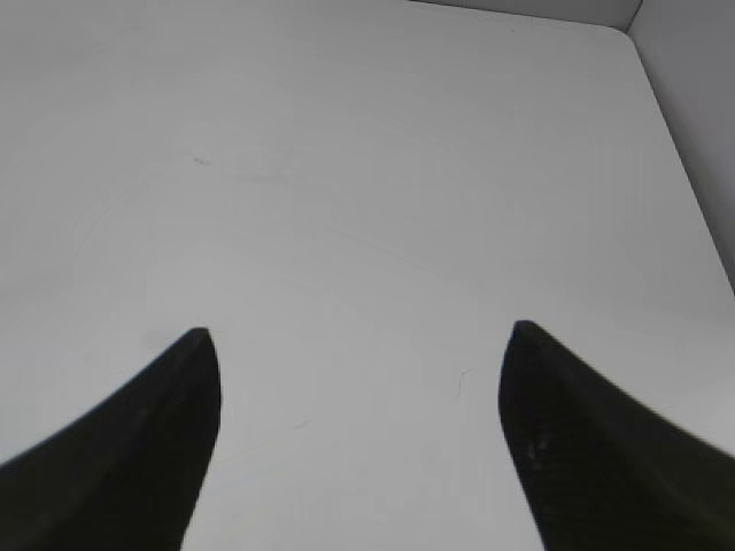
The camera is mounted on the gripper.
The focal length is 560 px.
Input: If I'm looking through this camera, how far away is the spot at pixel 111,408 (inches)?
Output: 3.3 inches
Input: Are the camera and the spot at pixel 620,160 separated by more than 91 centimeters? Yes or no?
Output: no
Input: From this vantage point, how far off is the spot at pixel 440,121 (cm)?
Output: 49.1 centimeters
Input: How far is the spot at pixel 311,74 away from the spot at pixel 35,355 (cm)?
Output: 32.2 centimeters
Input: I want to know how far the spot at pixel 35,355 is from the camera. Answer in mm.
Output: 334 millimeters
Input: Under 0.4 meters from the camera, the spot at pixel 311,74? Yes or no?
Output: no
